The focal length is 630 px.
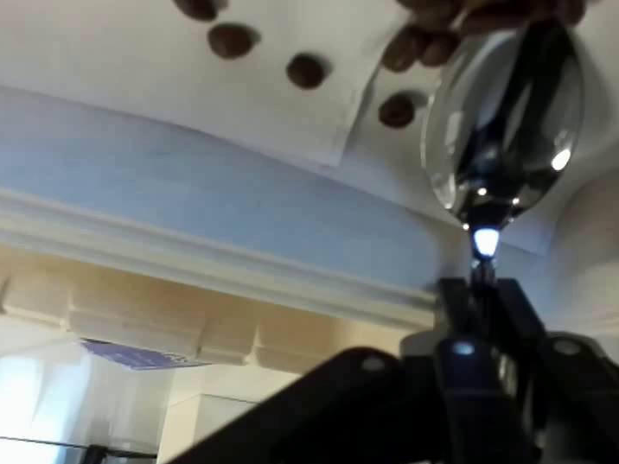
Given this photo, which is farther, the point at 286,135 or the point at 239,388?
the point at 239,388

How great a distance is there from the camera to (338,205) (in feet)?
0.605

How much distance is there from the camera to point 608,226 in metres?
0.158

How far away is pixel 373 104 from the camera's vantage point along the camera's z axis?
0.501 ft

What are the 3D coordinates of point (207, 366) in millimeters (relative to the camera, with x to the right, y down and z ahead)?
(-77, 102, 483)

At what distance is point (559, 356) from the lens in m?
0.120

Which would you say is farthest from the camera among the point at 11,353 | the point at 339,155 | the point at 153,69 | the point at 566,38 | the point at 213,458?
the point at 11,353

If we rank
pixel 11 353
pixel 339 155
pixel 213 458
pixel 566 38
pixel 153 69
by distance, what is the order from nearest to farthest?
1. pixel 213 458
2. pixel 566 38
3. pixel 153 69
4. pixel 339 155
5. pixel 11 353

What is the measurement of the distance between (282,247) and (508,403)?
92mm

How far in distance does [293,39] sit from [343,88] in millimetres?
19

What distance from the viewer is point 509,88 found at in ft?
0.436

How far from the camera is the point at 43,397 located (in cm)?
71.2

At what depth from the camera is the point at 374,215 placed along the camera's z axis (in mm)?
187

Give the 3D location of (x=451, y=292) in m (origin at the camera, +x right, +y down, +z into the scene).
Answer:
(0.035, 0.015, 0.155)

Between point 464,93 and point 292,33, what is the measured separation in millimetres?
39

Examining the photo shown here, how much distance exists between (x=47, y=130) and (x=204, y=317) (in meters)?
0.148

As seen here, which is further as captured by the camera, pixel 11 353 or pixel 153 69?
pixel 11 353

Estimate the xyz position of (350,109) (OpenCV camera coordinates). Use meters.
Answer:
(0.010, -0.030, 0.155)

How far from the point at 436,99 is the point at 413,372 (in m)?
0.063

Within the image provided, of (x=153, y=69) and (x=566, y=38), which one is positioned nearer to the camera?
(x=566, y=38)

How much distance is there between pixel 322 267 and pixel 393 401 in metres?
0.069

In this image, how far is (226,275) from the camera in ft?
0.573

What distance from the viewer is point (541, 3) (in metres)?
0.118
